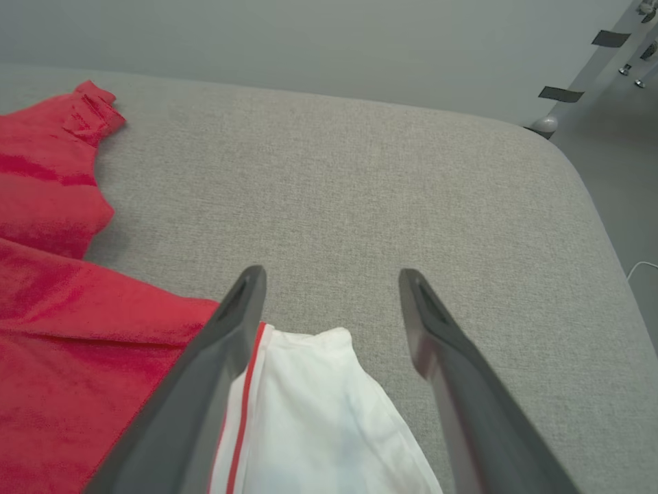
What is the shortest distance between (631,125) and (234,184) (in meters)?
1.45

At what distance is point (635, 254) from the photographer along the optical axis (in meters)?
0.84

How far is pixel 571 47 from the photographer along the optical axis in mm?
475

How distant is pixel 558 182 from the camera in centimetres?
33.4

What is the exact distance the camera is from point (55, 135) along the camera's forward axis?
0.23 metres

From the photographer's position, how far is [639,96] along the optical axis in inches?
48.48

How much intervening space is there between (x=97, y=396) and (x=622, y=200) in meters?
1.23

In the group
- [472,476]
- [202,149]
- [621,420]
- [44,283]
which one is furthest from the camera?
[202,149]

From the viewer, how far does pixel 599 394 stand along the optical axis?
8.82 inches

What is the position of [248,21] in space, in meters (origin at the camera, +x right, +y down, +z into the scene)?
(-0.116, -0.325, 0.474)

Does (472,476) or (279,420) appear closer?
(472,476)

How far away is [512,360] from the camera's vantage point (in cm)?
22.5

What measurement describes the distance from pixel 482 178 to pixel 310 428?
0.837 ft

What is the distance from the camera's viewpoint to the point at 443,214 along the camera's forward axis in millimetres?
278

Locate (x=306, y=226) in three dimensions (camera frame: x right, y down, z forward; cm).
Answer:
(-1.7, -1.5, 25.1)

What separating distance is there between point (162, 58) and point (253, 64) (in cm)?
14.9

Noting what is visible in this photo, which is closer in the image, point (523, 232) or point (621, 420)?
point (621, 420)

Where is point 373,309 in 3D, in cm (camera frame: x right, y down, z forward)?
(3.0, 4.2, 22.6)

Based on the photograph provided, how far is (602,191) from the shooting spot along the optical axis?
0.95 metres

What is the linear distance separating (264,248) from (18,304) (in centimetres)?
14.6

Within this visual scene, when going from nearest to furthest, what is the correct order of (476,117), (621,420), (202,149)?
(621,420) < (202,149) < (476,117)

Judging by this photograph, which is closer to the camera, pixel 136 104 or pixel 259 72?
pixel 136 104
